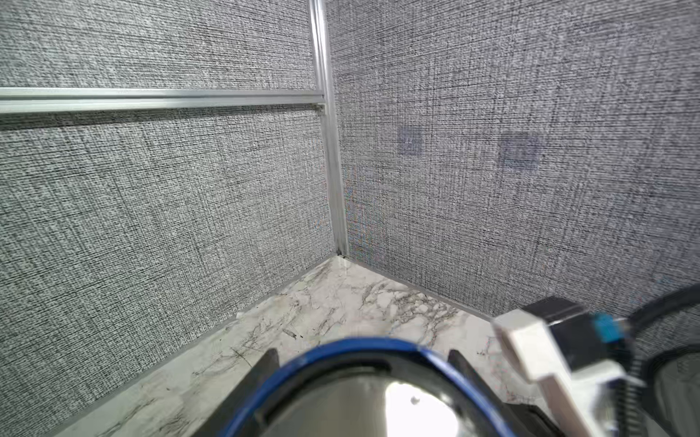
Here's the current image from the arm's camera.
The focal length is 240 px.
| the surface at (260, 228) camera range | 66.0 cm |
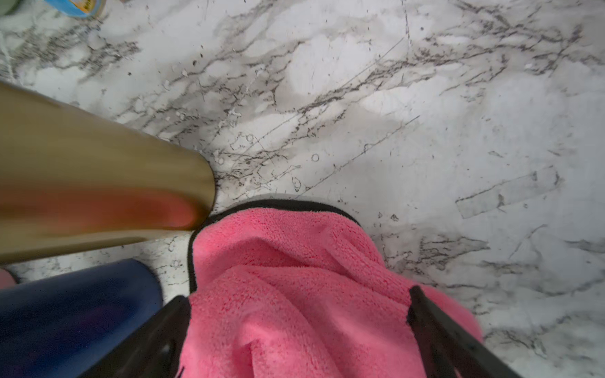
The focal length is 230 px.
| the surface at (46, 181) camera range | 8.3 cm |
